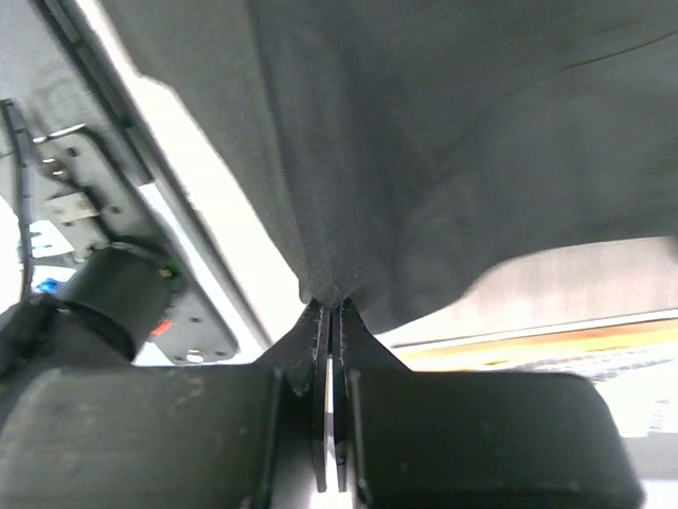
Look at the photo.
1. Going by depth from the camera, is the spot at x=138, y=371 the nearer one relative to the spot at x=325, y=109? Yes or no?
Yes.
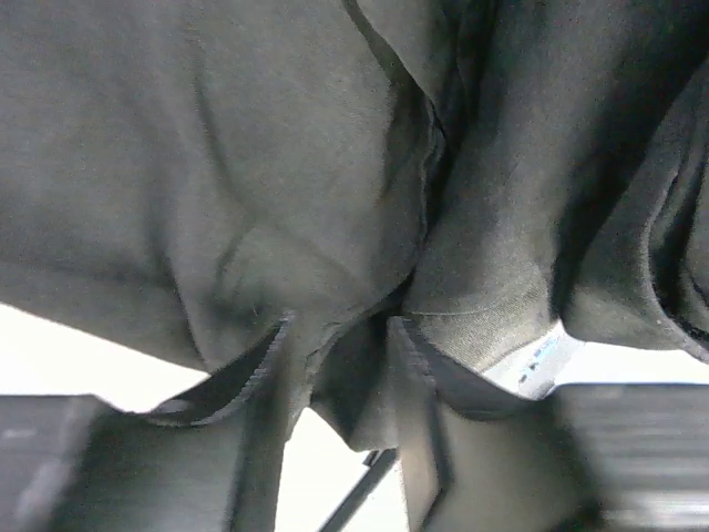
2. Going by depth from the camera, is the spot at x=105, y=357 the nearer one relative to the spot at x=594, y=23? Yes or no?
No.
